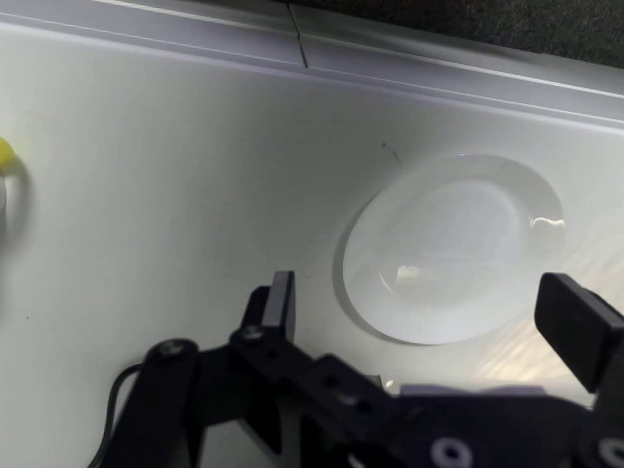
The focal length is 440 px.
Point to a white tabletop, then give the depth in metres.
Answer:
(177, 162), 0.328 metres

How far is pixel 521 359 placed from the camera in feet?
1.496

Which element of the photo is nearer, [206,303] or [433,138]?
[433,138]

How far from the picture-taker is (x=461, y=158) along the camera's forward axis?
0.339 metres

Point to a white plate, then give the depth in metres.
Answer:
(455, 254), 0.386 metres

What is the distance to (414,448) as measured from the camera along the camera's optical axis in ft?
0.234

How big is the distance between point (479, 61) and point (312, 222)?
43.1 centimetres

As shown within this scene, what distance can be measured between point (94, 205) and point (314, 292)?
0.190m

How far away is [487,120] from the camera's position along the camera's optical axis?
32.7 cm

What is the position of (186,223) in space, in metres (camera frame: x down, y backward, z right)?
(-0.008, -0.353, -0.098)

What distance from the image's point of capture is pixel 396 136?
32.8 cm

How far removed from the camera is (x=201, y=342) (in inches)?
16.39

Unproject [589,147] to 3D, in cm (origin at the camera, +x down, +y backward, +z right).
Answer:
(-6.8, -34.4, 21.9)

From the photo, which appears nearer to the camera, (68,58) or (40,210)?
(68,58)

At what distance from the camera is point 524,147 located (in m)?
0.339

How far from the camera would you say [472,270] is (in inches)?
15.56

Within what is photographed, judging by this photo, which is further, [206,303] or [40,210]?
[206,303]

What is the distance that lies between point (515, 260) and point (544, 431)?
34.9 cm

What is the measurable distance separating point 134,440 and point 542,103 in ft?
1.309
